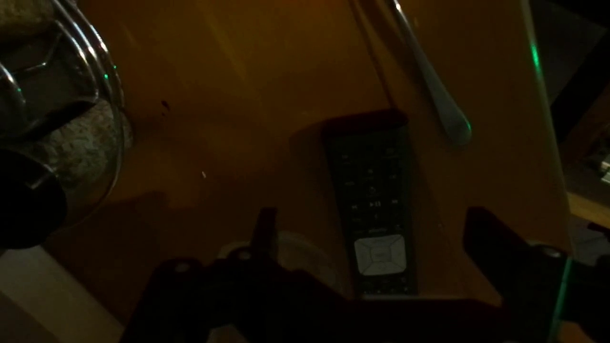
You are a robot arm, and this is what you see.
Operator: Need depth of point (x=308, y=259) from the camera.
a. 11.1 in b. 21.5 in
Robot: a
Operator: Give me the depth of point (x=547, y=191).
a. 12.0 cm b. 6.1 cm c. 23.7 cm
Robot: c
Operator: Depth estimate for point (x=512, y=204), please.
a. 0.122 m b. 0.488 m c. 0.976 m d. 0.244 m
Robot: d
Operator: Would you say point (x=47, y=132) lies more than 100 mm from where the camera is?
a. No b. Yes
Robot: b
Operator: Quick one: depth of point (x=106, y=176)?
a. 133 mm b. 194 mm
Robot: b
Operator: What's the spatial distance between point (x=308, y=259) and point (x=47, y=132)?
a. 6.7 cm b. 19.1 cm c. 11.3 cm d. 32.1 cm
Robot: b
